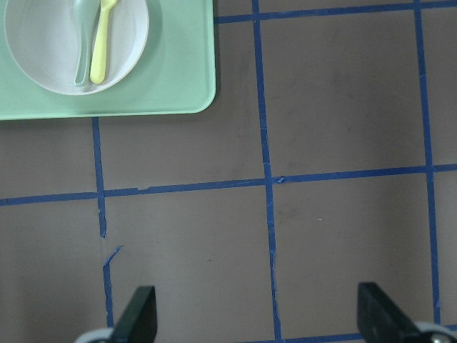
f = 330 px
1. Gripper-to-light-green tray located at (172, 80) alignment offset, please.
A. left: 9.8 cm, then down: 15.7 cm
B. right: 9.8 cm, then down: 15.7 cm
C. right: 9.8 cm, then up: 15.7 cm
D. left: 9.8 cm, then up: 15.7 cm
D
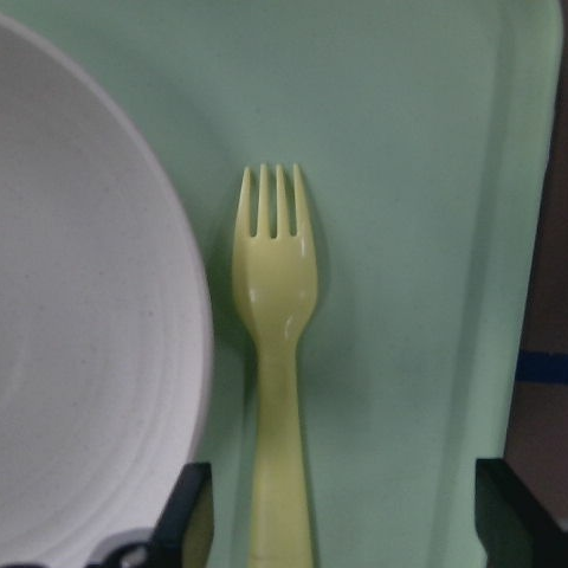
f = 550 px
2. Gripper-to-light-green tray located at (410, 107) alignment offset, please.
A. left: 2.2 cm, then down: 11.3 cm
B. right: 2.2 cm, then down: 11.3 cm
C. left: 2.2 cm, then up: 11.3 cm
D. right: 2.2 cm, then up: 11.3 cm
D
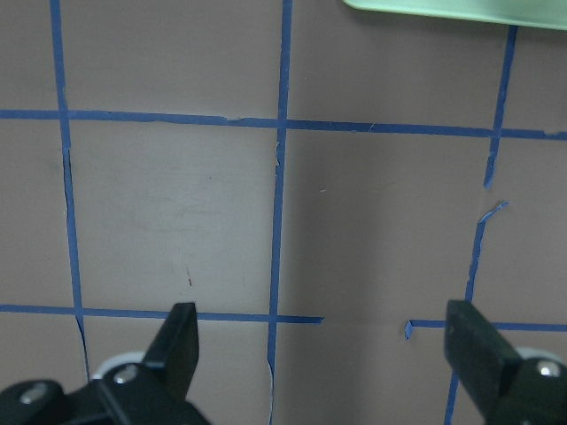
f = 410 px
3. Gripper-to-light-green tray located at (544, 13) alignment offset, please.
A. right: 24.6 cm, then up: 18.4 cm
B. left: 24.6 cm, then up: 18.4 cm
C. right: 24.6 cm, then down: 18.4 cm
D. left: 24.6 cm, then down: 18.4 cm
A
